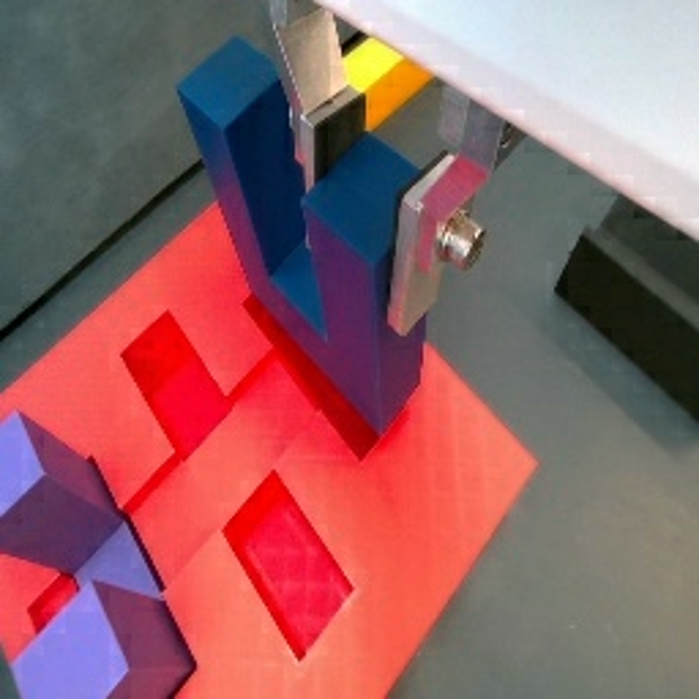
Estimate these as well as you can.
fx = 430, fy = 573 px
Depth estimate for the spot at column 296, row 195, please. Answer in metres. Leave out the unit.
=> 0.204
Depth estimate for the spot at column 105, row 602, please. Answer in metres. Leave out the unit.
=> 0.153
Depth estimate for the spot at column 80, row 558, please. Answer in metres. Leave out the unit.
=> 0.212
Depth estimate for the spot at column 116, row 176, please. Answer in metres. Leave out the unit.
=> 0.345
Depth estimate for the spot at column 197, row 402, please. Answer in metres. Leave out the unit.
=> 0.283
